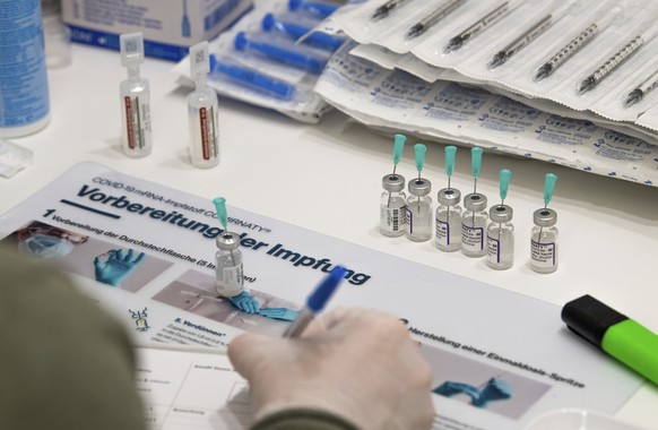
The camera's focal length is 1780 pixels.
Relative to the camera, the highlighter black cap at pixel (590, 318) sits at a depth of 96 centimeters.
Relative to the camera, pixel (285, 34) sits at a depth of 125 centimeters.
Relative to the camera, pixel (257, 198) sits at a depth of 110 centimeters.
Relative to the camera, pixel (126, 229) sits at a depth of 107 centimeters.
Relative to the camera, pixel (637, 287) sits at a depth of 102 centimeters.
